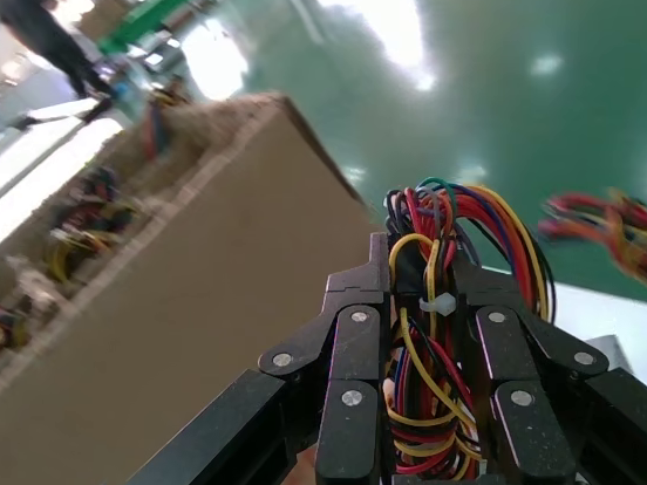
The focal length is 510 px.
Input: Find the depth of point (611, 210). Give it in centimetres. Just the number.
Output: 25.2
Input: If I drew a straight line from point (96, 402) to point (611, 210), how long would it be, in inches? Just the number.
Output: 11.8
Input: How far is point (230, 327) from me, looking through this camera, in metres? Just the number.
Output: 0.349
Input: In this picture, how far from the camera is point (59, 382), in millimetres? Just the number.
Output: 289
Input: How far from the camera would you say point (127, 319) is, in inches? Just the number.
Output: 12.1
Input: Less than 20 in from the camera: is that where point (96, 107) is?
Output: No
